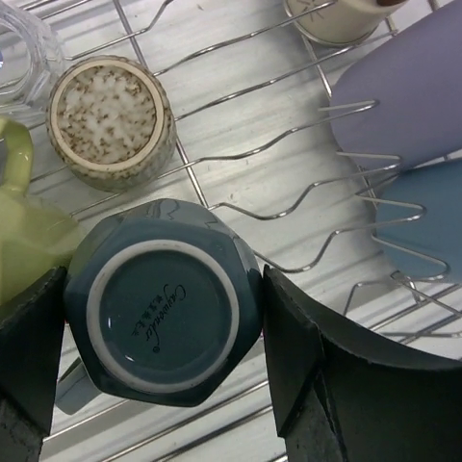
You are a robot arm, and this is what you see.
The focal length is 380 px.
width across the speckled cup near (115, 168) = 6.4 centimetres
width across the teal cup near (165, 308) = 6.2 centimetres
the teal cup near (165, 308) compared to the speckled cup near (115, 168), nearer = The teal cup
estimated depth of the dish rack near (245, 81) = 27.0 centimetres
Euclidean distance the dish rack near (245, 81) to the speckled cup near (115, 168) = 13.5 centimetres
